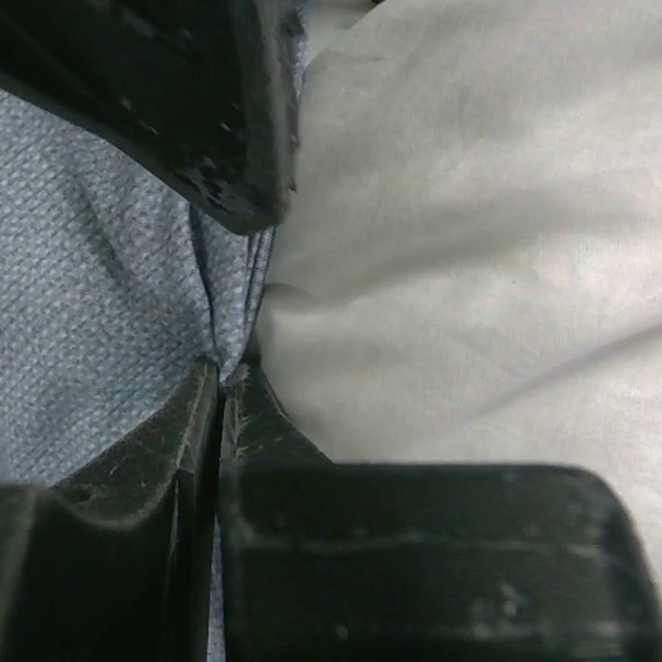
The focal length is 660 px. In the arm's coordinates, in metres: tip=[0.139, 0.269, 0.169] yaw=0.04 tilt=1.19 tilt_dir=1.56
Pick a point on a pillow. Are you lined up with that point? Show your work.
Pillow: pixel (586, 238)
Going straight down, the gripper lands at: (228, 376)
Offset right in the image ≈ 0.052 m
Offset up in the image ≈ 0.012 m
Image right, in the arm's axes = (cos(yaw), sin(yaw)) = (cos(0.04), sin(0.04)) = (0.999, 0.040)
Image up, in the arm's axes = (-sin(yaw), cos(yaw)) = (-0.040, 0.999)
Move = offset right × image right + offset up × image up = 0.052 × (0.999, 0.040) + 0.012 × (-0.040, 0.999) = (0.051, 0.014) m
New position = tip + move = (0.139, 0.269) + (0.051, 0.014) = (0.190, 0.283) m
Length of the move = √(0.051² + 0.014²) = 0.053 m
Lined up (within 0.02 m)? 0.053 ≥ 0.02, so no
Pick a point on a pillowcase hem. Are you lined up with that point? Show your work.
Pillowcase hem: pixel (229, 297)
Going straight down, the gripper lands at: (228, 376)
Offset right in the image ≈ -0.003 m
Offset up in the image ≈ 0.012 m
Image right, in the arm's axes = (cos(yaw), sin(yaw)) = (cos(0.04), sin(0.04)) = (0.999, 0.040)
Image up, in the arm's axes = (-sin(yaw), cos(yaw)) = (-0.040, 0.999)
Move = offset right × image right + offset up × image up = -0.003 × (0.999, 0.040) + 0.012 × (-0.040, 0.999) = (-0.003, 0.012) m
New position = tip + move = (0.139, 0.269) + (-0.003, 0.012) = (0.136, 0.281) m
Length of the move = √((-0.003)² + 0.012²) = 0.012 m
Lined up (within 0.02 m)? 0.012 < 0.02, so yes
